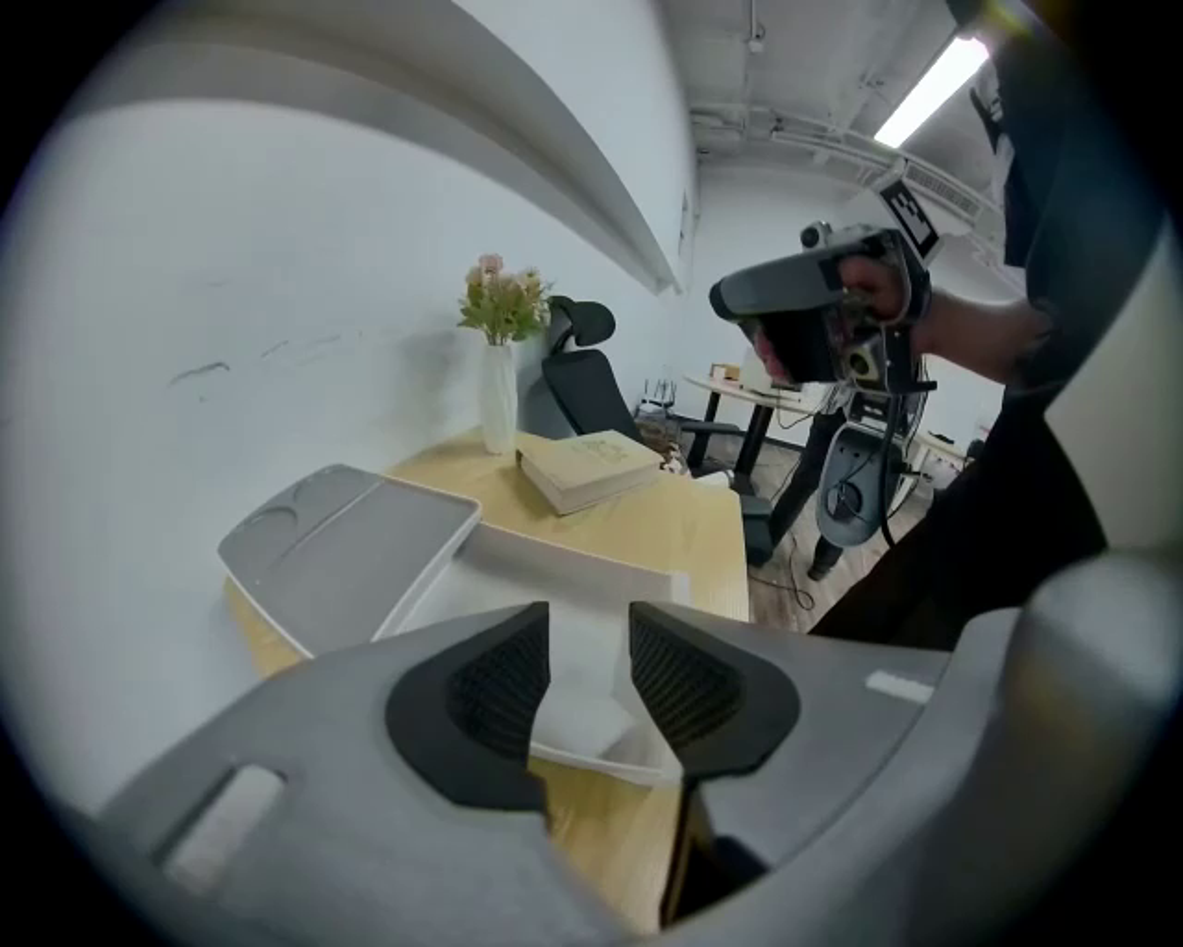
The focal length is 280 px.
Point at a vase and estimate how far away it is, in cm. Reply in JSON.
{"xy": [500, 380], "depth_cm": 48.9}
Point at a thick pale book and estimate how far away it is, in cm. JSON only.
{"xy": [577, 472], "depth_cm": 44.4}
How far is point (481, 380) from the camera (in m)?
0.490
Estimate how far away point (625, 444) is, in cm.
55.7
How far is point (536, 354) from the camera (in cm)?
89.6
